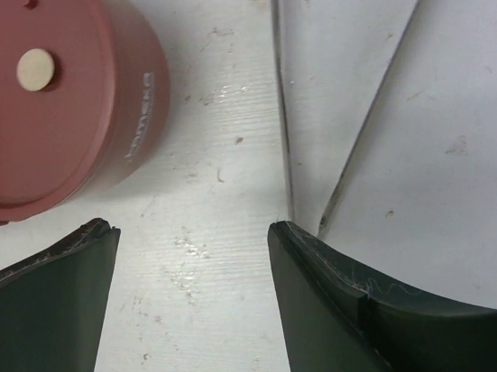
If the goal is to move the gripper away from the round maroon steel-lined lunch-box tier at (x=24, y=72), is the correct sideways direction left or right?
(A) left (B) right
(B) right
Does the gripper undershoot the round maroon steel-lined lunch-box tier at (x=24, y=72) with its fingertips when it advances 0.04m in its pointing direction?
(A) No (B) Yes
(B) Yes
